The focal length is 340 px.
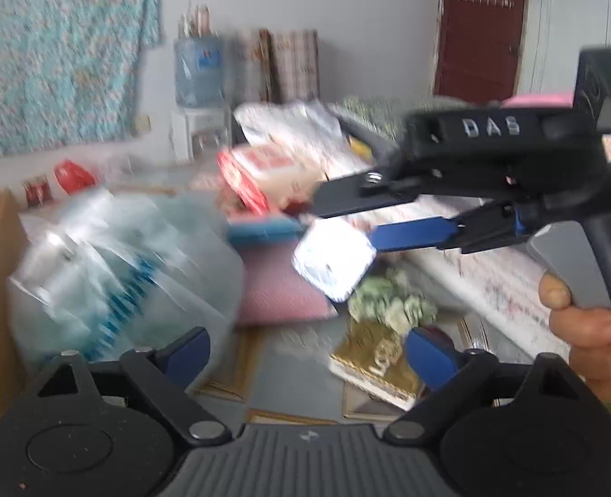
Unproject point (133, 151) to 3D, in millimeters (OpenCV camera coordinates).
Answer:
(-912, -514, 1584)

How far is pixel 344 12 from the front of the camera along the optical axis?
69.48 inches

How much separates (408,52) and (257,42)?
1278 mm

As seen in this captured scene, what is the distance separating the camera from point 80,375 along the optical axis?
0.072 meters

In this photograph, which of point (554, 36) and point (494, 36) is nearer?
point (554, 36)

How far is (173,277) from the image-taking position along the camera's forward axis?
23.7 centimetres

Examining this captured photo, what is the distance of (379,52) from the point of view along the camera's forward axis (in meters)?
2.047

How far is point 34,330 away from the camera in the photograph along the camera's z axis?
0.171 metres

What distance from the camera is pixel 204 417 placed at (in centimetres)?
6.5

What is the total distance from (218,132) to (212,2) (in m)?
0.728

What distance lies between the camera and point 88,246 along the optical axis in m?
0.221

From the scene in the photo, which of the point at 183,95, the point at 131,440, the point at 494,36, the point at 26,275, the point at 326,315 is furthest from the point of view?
the point at 494,36

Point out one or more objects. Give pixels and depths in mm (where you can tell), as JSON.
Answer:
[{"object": "big clear bag", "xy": [122, 278]}, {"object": "gold box", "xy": [376, 364], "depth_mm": 243}, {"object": "pink cushion", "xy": [282, 291], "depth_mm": 304}, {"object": "white packet", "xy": [333, 262], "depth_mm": 302}]

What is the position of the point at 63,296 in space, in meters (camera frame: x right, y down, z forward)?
(-0.161, 0.031, 0.182)

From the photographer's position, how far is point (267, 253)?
328 mm

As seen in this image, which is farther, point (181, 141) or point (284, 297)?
point (181, 141)

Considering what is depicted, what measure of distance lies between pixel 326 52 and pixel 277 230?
1940mm

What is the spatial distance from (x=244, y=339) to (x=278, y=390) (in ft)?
0.196
